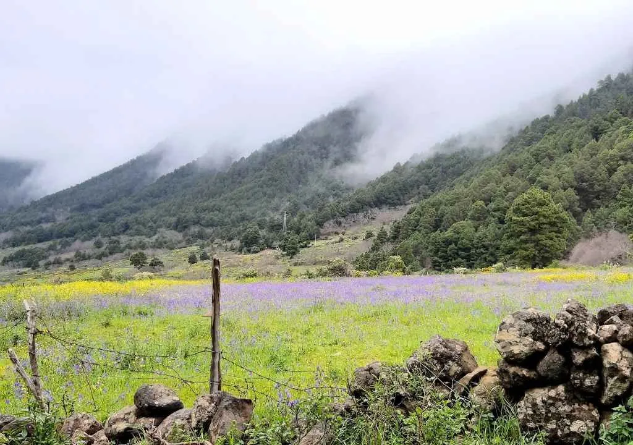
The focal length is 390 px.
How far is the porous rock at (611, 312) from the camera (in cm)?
443.0
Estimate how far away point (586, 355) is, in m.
3.94
